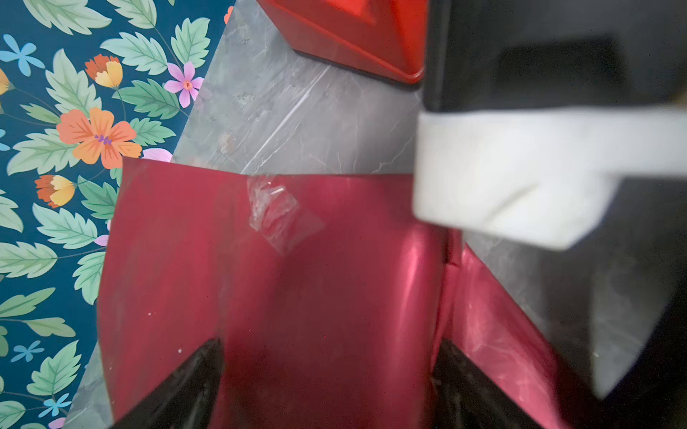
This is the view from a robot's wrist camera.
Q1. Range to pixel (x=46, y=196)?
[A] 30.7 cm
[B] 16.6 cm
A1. A

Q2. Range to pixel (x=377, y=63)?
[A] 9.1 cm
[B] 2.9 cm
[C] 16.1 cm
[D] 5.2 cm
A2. C

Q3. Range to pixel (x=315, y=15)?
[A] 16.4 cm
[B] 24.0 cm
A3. A

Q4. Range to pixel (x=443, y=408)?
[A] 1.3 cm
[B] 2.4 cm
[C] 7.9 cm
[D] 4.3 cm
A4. C

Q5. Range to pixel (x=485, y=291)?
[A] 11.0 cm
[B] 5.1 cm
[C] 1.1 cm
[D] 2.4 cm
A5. A

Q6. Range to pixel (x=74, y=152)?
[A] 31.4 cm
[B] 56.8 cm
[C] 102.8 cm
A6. A

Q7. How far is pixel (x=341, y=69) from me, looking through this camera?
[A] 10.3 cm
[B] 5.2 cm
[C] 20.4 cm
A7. C

